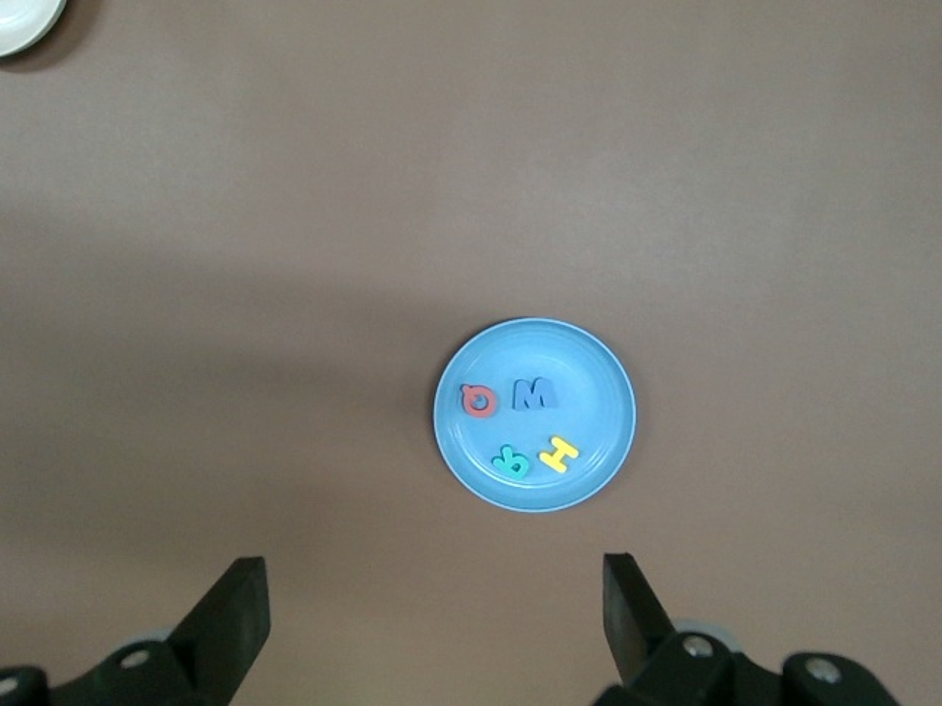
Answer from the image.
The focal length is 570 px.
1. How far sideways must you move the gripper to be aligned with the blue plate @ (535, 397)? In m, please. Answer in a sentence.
To line the gripper up with the blue plate @ (535, 397), it needs to move 0.075 m to the right.
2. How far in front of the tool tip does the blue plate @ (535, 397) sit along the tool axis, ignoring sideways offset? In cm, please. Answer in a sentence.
In the gripper's forward direction, the gap from the tips to the blue plate @ (535, 397) measures 40.7 cm.
